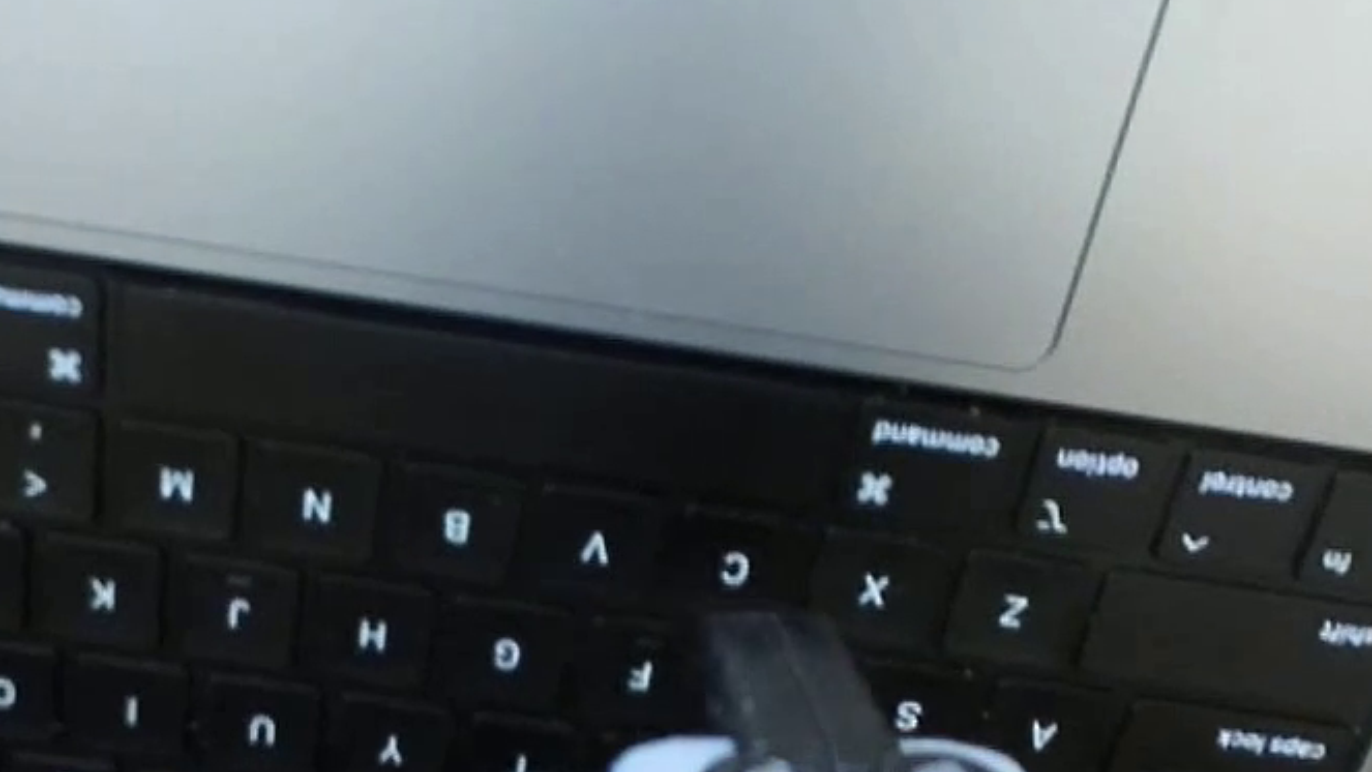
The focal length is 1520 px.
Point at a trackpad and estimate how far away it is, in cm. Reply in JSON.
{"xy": [476, 73], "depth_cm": 17.9}
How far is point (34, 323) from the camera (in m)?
0.196
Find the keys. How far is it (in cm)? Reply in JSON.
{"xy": [236, 615], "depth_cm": 21.4}
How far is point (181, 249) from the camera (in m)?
0.191
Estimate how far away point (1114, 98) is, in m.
0.177
